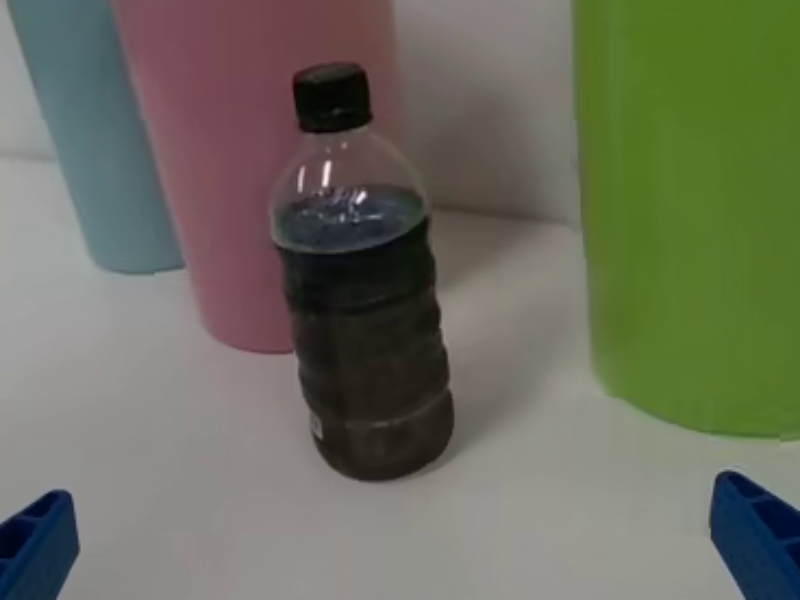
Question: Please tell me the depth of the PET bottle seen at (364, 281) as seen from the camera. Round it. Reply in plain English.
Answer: Estimated at 35 cm.

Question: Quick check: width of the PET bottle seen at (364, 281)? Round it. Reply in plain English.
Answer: About 7 cm, judging by the image.

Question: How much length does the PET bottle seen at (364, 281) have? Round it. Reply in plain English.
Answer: Maybe 18 cm.

